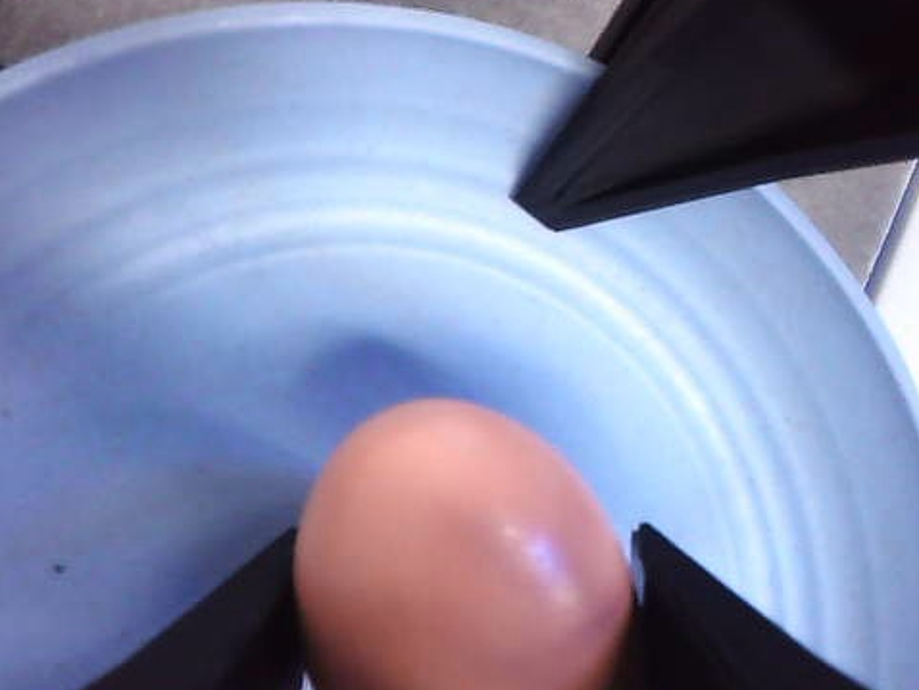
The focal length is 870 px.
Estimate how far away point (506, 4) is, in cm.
26.7
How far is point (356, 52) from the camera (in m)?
0.123
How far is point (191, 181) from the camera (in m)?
0.131
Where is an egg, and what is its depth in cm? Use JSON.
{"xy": [462, 571], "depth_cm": 9.6}
